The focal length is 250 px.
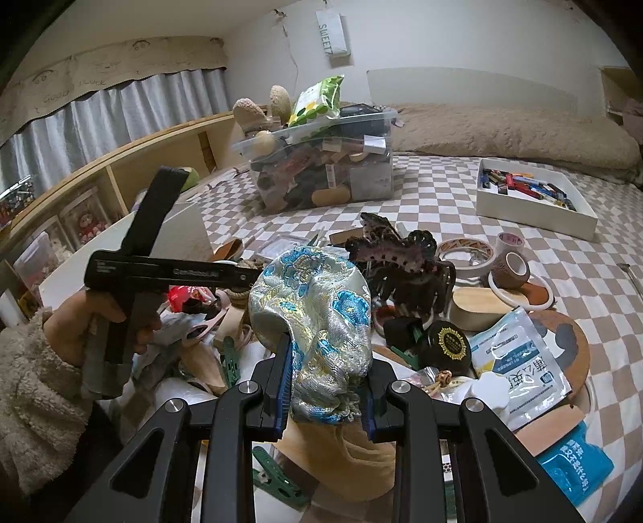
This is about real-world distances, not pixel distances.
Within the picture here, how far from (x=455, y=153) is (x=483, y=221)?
55.0 centimetres

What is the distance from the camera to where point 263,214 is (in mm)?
596

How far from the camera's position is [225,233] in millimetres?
536

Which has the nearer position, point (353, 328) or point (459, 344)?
point (353, 328)

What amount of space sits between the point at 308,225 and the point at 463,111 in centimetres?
84.1

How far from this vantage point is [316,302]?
0.358 ft

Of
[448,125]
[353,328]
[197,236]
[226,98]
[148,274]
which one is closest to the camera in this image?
[353,328]

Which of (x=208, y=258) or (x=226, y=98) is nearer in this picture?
(x=208, y=258)

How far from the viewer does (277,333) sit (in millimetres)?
120

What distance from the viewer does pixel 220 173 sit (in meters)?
1.022

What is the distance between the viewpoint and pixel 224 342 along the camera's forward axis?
0.208 meters

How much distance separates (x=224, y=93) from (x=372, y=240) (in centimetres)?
162.5

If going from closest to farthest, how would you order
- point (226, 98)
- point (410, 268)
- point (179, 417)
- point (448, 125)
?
point (179, 417)
point (410, 268)
point (448, 125)
point (226, 98)

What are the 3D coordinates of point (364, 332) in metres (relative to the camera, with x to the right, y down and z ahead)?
(0.016, 0.022, 0.095)

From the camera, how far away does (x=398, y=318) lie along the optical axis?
0.214 m

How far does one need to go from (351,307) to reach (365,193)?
1.614ft

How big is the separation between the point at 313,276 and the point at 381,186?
47.3cm

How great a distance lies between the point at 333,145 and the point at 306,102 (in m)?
0.115

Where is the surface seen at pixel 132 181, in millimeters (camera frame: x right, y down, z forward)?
(-818, -408, 770)

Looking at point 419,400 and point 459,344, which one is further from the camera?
point 459,344

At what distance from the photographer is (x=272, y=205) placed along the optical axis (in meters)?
0.601

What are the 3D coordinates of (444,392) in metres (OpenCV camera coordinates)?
(0.080, 0.077, 0.138)

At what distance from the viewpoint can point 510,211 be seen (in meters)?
0.344
